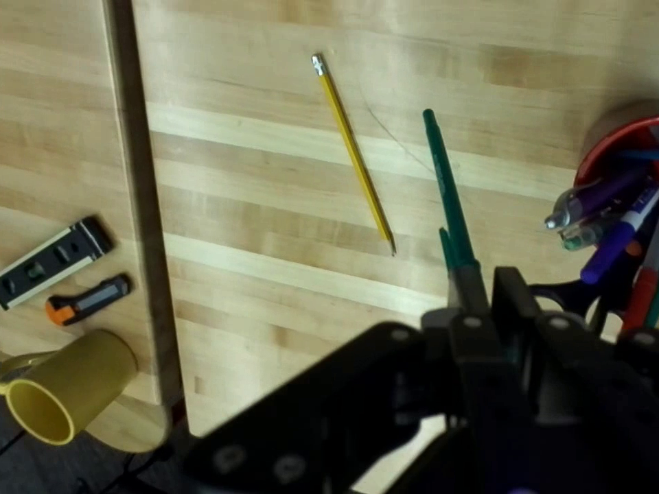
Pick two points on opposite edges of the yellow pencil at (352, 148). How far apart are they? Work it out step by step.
True size ≈ 17.6 cm
Endpoints: (315, 54), (394, 254)
Apparent size = √((394 − 315)² + (254 − 54)²) = 215 px
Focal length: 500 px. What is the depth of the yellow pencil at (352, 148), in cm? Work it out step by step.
Depth = focal length × true size / apparent size = 500 × 17.6 / 215 = 40.9 cm
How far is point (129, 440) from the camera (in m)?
1.239
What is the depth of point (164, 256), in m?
0.561
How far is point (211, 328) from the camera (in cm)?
55.8
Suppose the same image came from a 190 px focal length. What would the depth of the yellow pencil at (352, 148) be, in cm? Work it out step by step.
Depth = focal length × true size / apparent size = 190 × 17.6 / 215 = 15.6 cm
